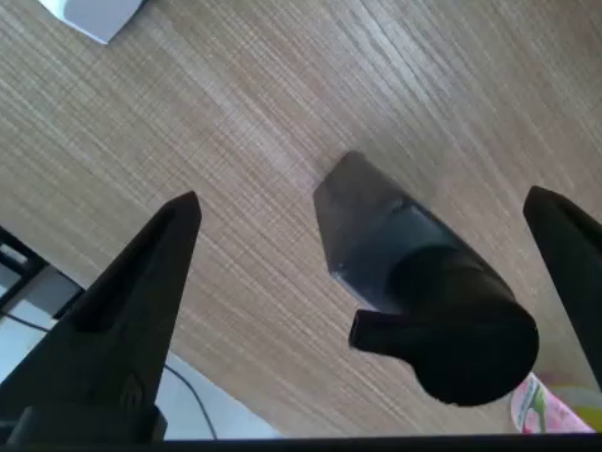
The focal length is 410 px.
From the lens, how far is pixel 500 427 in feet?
0.824

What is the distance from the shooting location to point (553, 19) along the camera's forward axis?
0.616ft

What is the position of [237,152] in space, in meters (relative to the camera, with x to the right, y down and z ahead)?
(-0.030, -0.035, 0.200)

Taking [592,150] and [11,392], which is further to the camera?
[592,150]

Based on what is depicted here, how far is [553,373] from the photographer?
0.787 ft

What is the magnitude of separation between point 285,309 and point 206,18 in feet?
0.479

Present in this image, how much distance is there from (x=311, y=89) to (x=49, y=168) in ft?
0.418

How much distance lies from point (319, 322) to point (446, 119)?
0.409ft

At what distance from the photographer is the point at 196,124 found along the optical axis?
19.6cm

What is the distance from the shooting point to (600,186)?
210 mm

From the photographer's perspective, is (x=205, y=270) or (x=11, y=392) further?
(x=205, y=270)

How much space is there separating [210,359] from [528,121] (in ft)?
0.684

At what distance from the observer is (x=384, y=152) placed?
202 mm

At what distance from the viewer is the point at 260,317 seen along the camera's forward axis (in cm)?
22.3

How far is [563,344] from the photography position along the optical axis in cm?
23.4

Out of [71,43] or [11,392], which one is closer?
[11,392]

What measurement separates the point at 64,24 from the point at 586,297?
0.712 ft

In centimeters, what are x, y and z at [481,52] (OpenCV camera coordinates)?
(8.7, -8.3, 19.1)

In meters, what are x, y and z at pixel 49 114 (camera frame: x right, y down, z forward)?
(-0.113, -0.051, 0.192)

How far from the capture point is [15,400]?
66 mm

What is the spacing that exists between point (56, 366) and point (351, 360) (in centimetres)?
18.3
